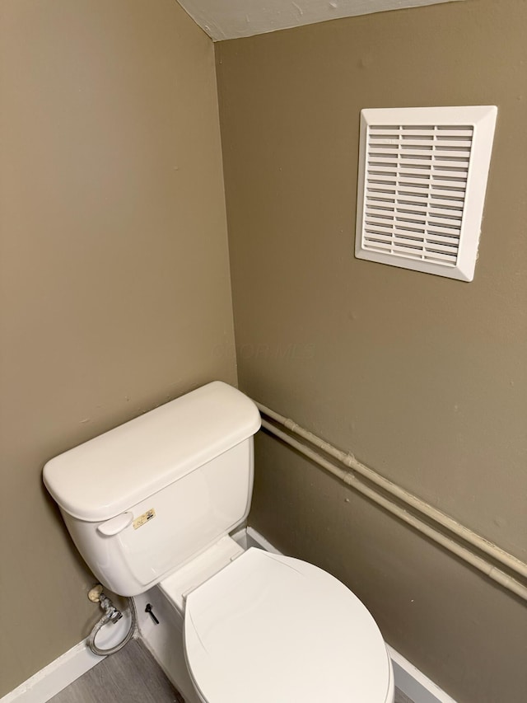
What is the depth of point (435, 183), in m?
0.879
